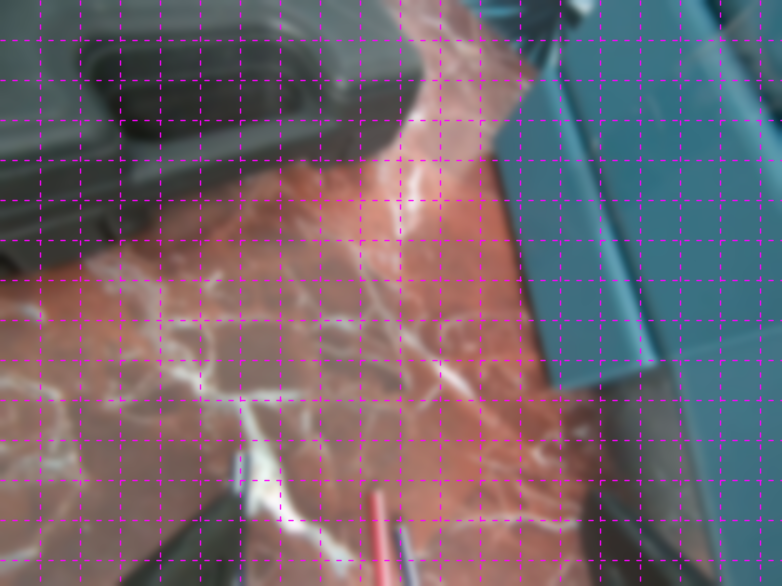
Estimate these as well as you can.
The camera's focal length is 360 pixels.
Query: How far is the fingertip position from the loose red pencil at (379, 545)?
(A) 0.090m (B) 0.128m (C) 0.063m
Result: A
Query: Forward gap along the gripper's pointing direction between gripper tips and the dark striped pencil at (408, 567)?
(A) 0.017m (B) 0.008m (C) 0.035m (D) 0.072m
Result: C
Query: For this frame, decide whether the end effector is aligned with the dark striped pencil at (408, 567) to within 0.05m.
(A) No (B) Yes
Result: A
